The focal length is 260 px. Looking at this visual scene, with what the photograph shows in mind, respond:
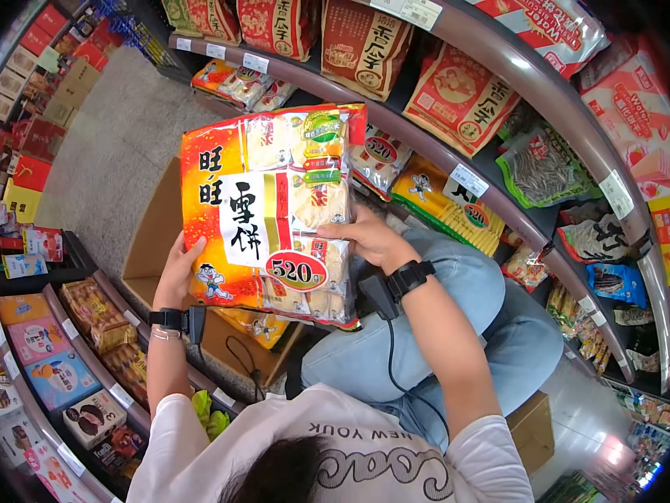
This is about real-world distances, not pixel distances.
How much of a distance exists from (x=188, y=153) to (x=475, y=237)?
2.497 ft

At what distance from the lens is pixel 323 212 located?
0.352 metres

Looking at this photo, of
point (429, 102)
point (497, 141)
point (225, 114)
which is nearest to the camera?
point (429, 102)

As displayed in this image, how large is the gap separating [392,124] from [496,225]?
487 millimetres

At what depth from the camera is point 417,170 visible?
706 mm

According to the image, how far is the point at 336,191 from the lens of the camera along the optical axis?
34.6cm

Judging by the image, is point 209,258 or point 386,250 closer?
point 386,250

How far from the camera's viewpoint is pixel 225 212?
38.4 cm

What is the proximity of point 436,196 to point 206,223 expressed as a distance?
0.606 metres

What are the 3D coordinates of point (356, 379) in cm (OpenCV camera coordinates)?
(3.7, 21.4, 39.5)

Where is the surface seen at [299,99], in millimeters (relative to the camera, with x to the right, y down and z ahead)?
(-109, -473, 700)

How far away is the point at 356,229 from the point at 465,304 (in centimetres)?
20.0

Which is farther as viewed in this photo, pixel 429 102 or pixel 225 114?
pixel 225 114

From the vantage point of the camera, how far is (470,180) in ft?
1.479

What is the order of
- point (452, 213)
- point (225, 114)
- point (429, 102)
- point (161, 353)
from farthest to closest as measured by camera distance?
point (225, 114)
point (452, 213)
point (429, 102)
point (161, 353)

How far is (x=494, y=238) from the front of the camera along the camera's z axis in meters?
0.699

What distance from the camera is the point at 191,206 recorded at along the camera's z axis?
399 mm

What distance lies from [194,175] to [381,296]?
0.362 metres

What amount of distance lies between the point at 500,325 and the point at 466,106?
0.449 m

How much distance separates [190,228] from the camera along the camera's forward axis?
0.414 metres

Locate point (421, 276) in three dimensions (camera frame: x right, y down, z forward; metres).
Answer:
(0.117, 0.034, 0.334)

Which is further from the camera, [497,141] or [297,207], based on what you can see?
[497,141]

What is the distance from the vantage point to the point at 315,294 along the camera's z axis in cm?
42.1
